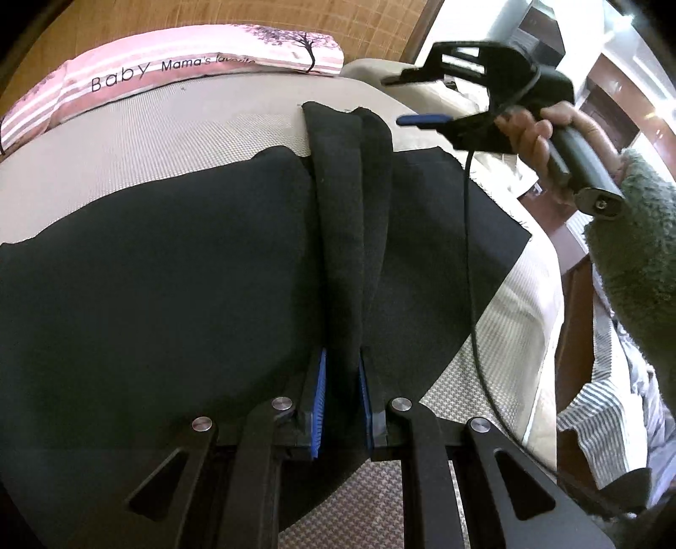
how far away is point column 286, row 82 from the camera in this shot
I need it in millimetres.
338 mm
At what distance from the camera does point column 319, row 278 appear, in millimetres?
145 mm
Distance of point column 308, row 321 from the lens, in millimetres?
131 mm
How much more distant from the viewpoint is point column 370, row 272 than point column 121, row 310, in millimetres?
62 mm
